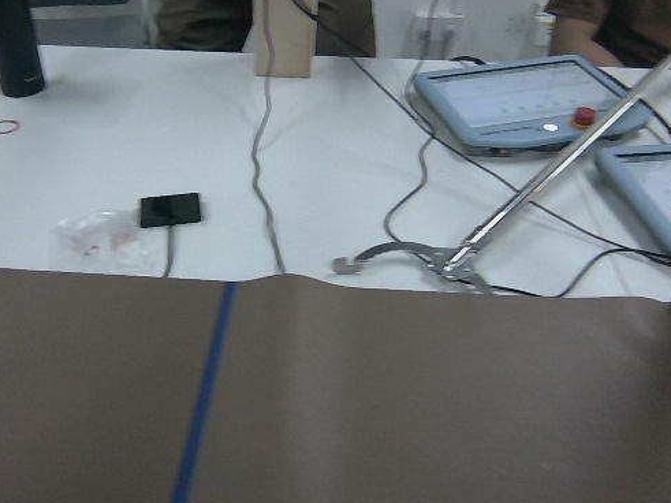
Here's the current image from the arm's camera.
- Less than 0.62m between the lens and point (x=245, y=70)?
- no
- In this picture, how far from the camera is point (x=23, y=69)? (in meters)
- roughly 0.951m
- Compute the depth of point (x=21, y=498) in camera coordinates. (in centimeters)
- roughly 37.4cm
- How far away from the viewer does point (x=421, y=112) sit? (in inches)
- roughly 37.7in
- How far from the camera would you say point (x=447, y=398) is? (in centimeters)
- roughly 45.3cm
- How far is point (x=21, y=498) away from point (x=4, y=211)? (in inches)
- roughly 18.5in
